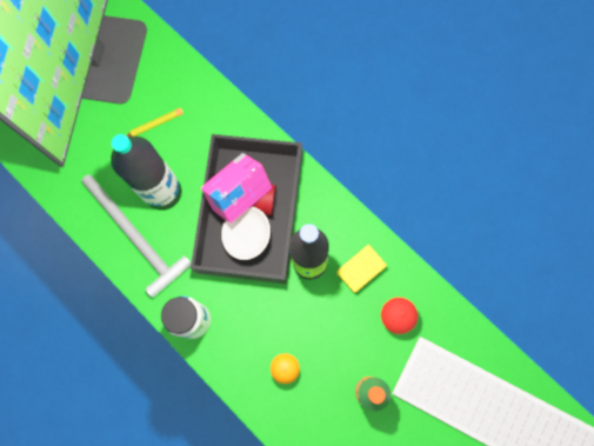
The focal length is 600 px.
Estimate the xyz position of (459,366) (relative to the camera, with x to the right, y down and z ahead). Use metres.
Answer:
(0.333, 0.295, 1.231)

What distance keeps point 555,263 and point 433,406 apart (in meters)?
0.940

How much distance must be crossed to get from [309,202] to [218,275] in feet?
0.855

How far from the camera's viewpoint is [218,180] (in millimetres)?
1216

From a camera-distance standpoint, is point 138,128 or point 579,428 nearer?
point 579,428

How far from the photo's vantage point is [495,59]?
6.905ft

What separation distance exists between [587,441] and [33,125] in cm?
125.3

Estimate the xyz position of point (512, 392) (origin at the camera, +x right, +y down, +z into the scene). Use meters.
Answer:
(0.436, 0.344, 1.217)

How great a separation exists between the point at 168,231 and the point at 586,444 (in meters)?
0.968

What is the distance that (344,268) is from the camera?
1.269 metres

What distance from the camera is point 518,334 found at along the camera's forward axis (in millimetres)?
1886

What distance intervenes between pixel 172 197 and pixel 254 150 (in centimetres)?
21.5

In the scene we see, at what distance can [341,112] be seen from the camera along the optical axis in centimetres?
207.5

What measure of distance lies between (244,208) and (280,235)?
0.125m

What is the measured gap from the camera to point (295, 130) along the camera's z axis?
206.4 cm

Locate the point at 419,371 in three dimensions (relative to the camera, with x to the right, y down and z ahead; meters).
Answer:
(0.252, 0.306, 1.233)

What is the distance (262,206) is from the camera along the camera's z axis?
126.5 centimetres

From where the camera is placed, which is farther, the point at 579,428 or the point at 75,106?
the point at 75,106

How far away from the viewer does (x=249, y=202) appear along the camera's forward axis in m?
1.238

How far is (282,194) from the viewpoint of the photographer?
1.340m
